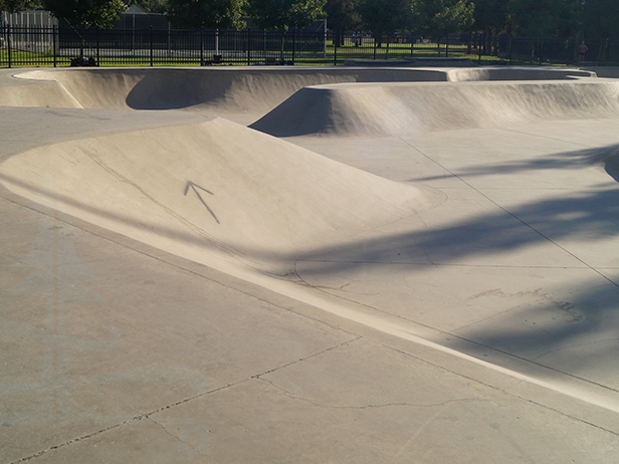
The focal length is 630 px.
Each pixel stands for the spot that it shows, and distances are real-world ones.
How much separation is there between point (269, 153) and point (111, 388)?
292 inches

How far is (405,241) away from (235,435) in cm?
634

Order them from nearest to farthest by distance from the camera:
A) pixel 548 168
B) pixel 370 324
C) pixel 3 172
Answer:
pixel 370 324 → pixel 3 172 → pixel 548 168

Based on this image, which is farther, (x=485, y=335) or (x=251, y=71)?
(x=251, y=71)

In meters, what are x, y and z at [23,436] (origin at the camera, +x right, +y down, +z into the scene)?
(-1.30, 0.93, 2.88)

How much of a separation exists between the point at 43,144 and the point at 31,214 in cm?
276

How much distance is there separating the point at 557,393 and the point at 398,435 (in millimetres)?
1289

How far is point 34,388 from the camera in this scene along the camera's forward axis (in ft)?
10.6

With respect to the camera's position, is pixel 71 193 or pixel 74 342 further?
pixel 71 193

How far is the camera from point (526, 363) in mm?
5438

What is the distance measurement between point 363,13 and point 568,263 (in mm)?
47414

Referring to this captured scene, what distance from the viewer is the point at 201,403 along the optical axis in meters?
3.27

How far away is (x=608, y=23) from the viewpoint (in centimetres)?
4544

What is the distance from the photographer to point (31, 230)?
532cm

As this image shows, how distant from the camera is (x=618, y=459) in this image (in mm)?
3150

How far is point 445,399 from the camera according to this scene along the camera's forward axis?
3547 millimetres

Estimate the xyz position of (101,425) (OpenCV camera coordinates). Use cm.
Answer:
(-98, 92, 301)

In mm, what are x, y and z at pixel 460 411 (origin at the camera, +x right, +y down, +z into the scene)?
(818, 970, 3430)

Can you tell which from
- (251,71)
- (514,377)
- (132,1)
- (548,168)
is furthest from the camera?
(132,1)

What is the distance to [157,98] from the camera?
2348cm

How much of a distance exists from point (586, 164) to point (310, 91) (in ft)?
26.7

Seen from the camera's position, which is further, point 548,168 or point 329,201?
point 548,168

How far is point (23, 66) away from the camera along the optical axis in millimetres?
28047
